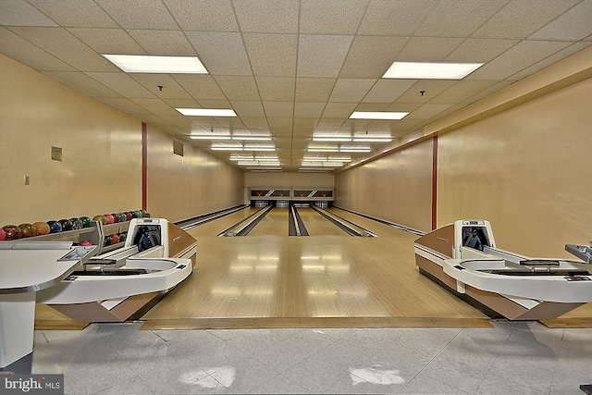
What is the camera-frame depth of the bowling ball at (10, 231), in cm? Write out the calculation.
Edge pixels: (1, 230), (21, 230)
True size parallel to the image plane ≈ 19.9 cm
Apparent size = 21 - 1 = 20 px
Focal length ≈ 290 px
Depth = focal length * true size / apparent size = 290 * 19.9 / 20 = 288.6 cm
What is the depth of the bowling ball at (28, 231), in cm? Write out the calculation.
Edge pixels: (20, 230), (36, 230)
True size parallel to the image plane ≈ 16.7 cm
Apparent size = 36 - 20 = 16 px
Depth = focal length * true size / apparent size = 290 * 16.7 / 16 = 302.7 cm
